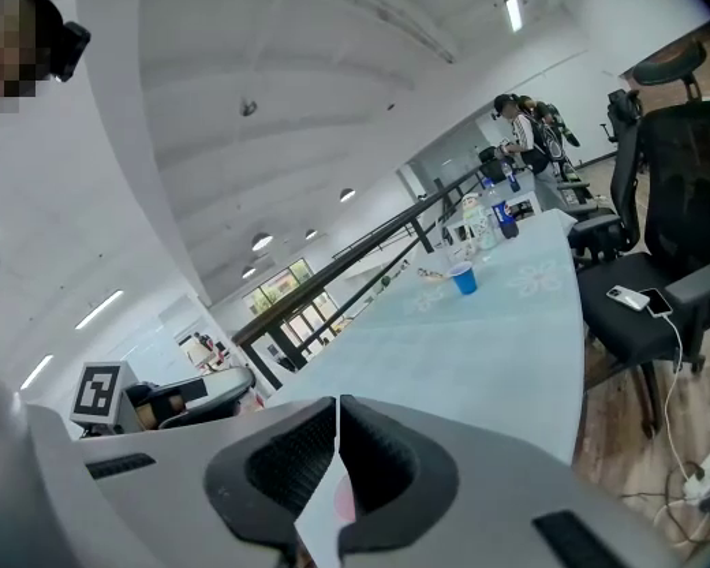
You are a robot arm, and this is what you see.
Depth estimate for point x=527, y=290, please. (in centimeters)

Its depth is about 43.4 centimeters.

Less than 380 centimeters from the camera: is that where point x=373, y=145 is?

No

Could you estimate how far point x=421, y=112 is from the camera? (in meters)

Its depth is about 4.208 meters.

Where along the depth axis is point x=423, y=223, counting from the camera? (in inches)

I'd say 205.7 inches.

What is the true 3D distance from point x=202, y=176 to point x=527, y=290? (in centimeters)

449.8 centimeters or so.

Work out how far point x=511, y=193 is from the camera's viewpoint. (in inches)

Roughly 55.1 inches.

